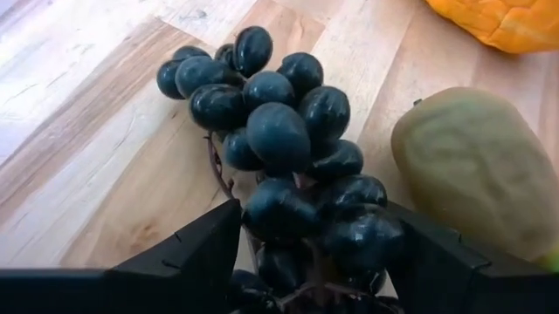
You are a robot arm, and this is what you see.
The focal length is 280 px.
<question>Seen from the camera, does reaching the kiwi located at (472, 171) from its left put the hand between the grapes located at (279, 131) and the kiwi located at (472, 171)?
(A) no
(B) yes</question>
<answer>B</answer>
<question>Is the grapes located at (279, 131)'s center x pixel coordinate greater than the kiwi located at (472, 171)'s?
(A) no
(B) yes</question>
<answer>A</answer>
